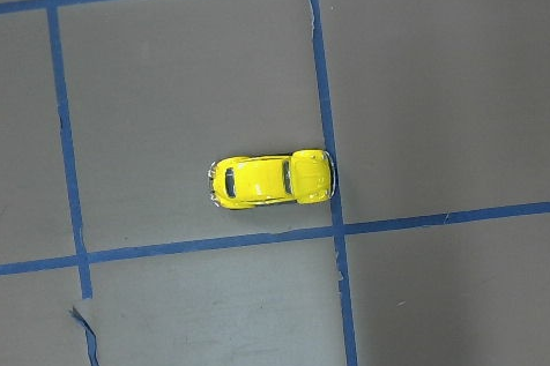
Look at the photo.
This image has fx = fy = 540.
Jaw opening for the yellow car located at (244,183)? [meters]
Approximately 0.041 m
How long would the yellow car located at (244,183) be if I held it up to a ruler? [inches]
Approximately 4.4 in
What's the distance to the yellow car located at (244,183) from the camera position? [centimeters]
Approximately 45.9 cm
